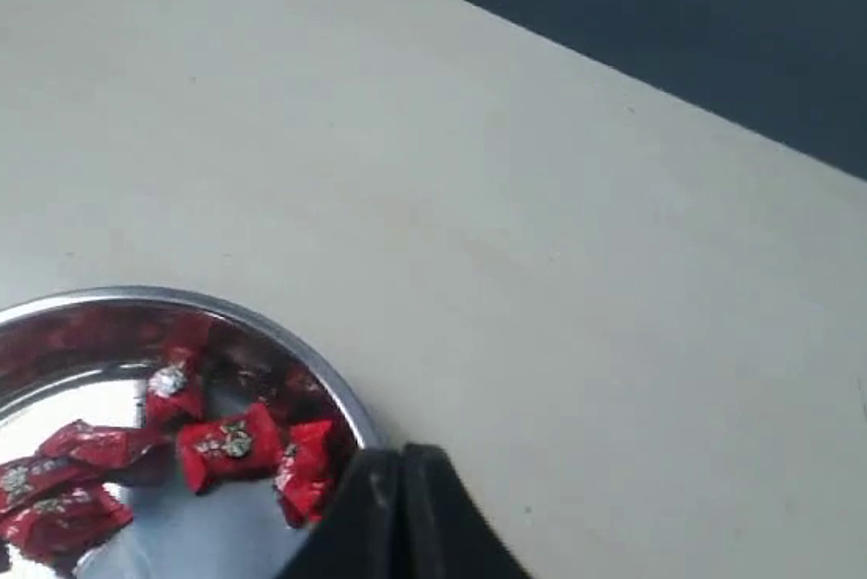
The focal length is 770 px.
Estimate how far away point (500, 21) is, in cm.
48.1
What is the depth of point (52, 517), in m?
0.293
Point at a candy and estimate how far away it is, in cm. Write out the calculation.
Location: (240, 446)
Endpoints: (182, 465), (278, 434)
Span in the image = √((278 − 182)² + (465 − 434)²) = 101 px
Actual span ≈ 4.0 cm
Depth = focal length × actual span / span in the image = 770 × 4.0 / 101 = 30.5 cm
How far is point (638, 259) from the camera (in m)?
0.389
